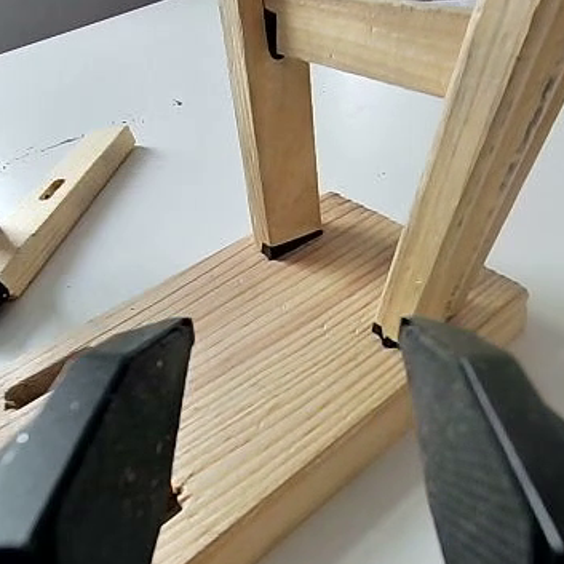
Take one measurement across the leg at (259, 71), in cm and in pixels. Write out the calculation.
Actual size ≈ 3.3 cm
Endpoints: (230, 74), (306, 67)
Apparent size = √((306 − 230)² + (74 − 67)²) = 76 px
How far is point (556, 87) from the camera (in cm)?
12.7
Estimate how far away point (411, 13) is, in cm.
14.6
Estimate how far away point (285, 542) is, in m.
0.166
